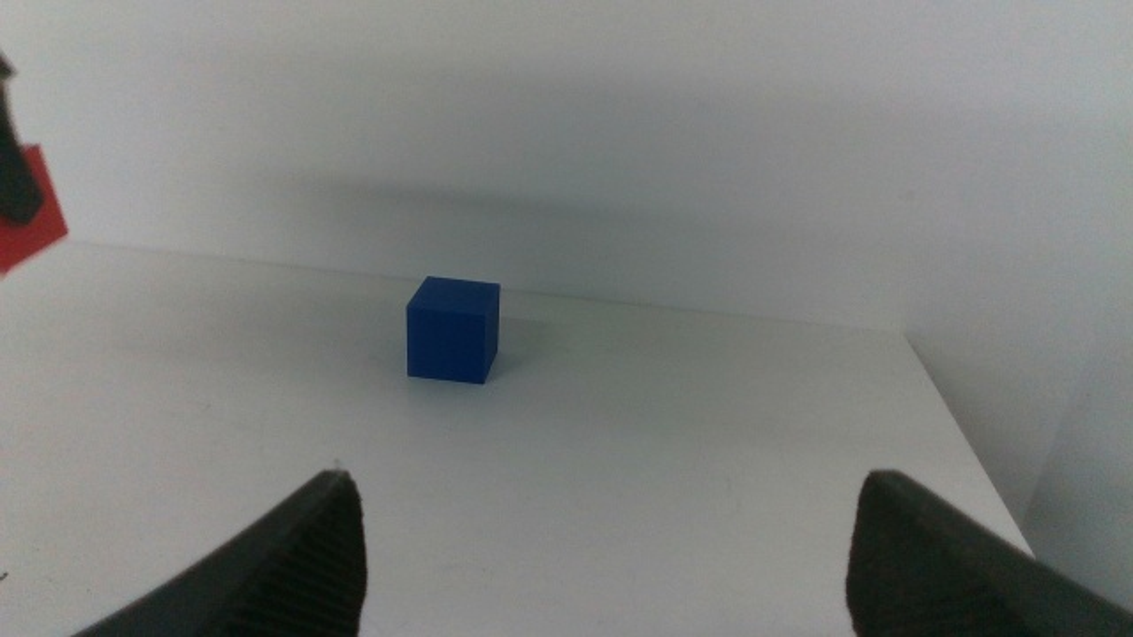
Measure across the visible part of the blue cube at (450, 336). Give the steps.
True size ≈ 6.7 cm
Edges: (447, 379), (456, 280)
Size in pixels = √((456 - 447)² + (379 - 280)²) = 99 px
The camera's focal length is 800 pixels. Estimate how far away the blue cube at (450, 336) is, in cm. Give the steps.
Depth = focal length × true size / size in pixels = 800 × 6.7 / 99 = 54.1 cm
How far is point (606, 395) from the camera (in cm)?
51.8
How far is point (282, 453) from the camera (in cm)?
43.4
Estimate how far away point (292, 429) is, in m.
0.457
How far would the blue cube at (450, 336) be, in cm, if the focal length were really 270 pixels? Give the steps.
Depth = focal length × true size / size in pixels = 270 × 6.7 / 99 = 18.3 cm
